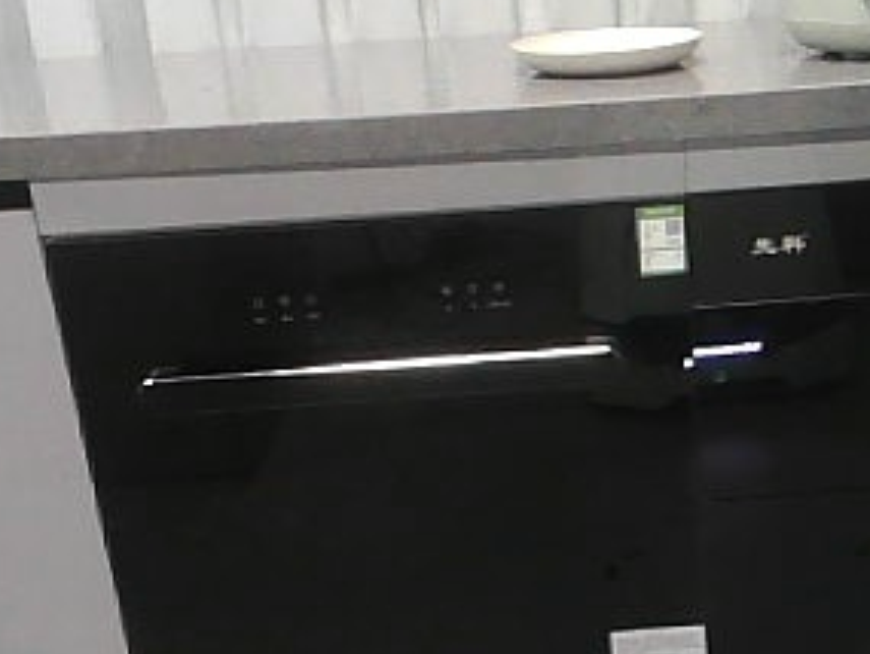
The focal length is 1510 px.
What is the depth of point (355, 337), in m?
1.431
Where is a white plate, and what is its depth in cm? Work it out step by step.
Position in the image: (605, 50)
Endpoints: (514, 51), (691, 51)
Apparent size = 691 - 514 = 177 px
True size ≈ 17.5 cm
Depth = focal length * true size / apparent size = 1510 * 17.5 / 177 = 149.3 cm
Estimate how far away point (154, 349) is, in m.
1.418
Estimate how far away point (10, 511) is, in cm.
146.8
